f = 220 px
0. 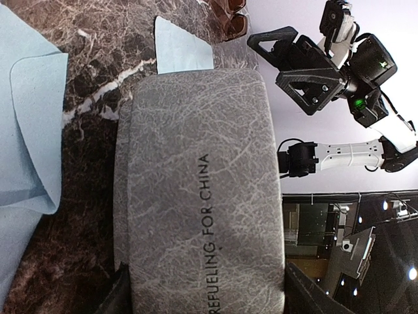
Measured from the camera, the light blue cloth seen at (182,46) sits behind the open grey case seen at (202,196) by 13.1 centimetres.
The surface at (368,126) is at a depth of 32.8 centimetres.
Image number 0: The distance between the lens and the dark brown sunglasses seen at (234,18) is 35.2 centimetres.
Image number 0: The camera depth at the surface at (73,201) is 10.7 centimetres.
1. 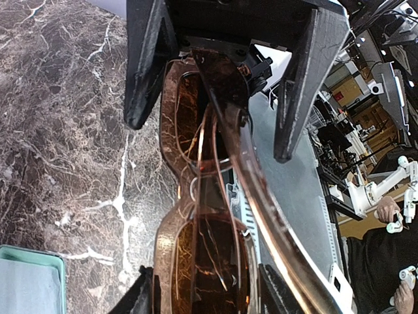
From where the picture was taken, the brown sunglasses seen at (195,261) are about 8.2 centimetres away.
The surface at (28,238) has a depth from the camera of 16.0 centimetres.
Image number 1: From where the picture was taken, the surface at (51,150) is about 21.6 centimetres away.
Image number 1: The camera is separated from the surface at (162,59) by 12.8 centimetres.
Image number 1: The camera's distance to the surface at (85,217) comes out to 21.0 centimetres.
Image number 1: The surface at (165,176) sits 30.5 centimetres from the camera.
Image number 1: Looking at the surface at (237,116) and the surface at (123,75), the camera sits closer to the surface at (237,116).
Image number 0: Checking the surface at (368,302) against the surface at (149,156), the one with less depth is the surface at (149,156).
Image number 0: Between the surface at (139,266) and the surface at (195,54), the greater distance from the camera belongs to the surface at (195,54).
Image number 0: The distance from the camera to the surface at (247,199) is 8.8 centimetres.
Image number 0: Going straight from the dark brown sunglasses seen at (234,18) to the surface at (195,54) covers 17.9 centimetres.
